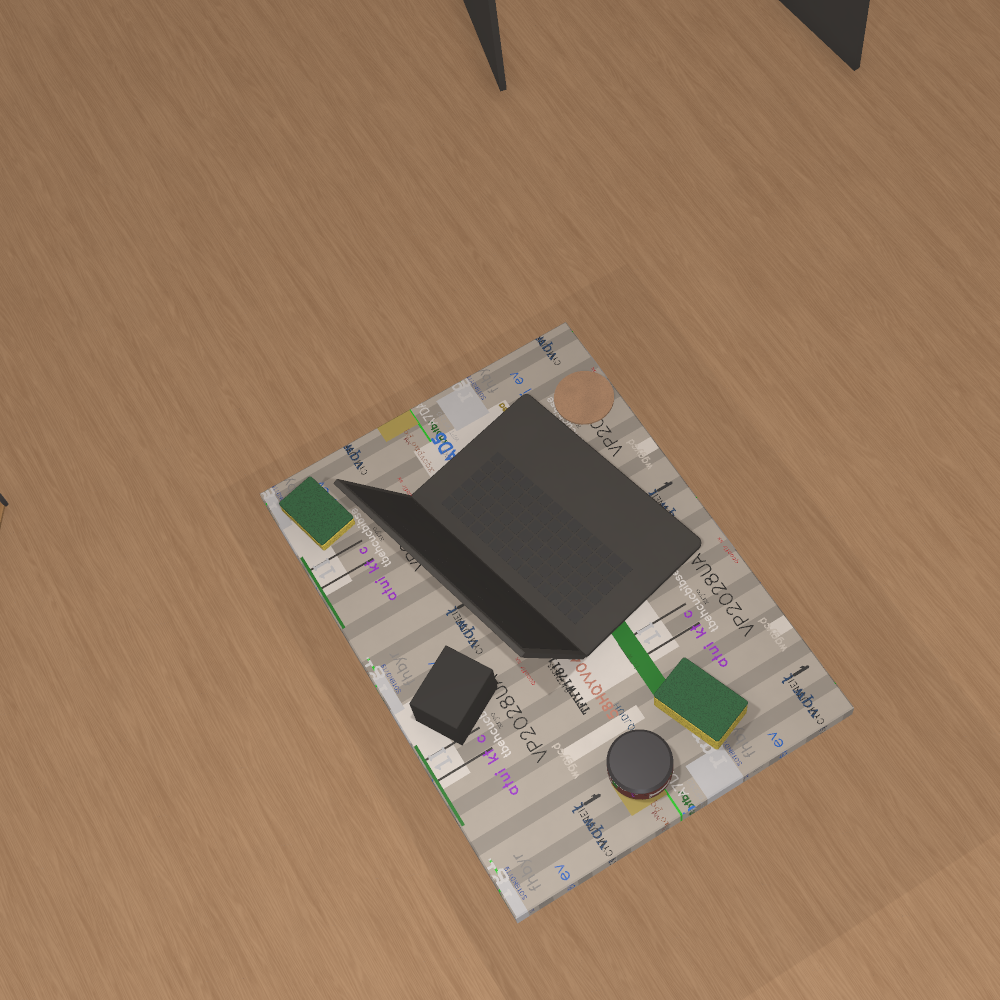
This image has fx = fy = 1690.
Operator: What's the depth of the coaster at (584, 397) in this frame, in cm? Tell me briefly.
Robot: Estimated at 243 cm.
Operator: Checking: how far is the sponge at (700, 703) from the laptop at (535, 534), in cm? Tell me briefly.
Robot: Best guess: 34 cm.
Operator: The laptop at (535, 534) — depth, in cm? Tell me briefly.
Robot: About 233 cm from the camera.
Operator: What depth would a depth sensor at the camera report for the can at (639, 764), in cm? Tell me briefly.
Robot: I'd say 215 cm.
